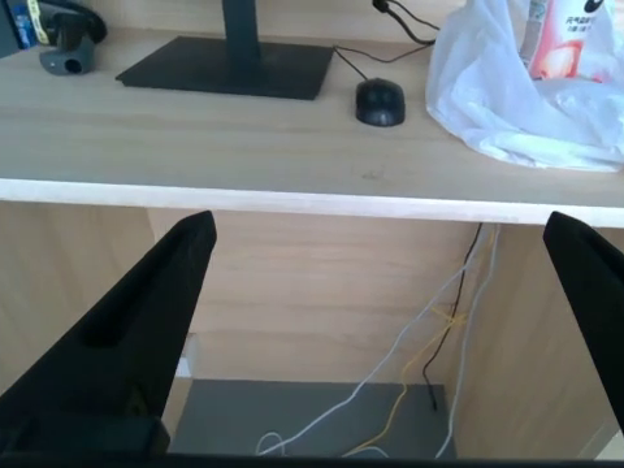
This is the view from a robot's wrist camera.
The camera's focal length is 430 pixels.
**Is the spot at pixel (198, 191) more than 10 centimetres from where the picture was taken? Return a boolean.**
true

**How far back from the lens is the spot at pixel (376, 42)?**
It's about 27.5 inches away.

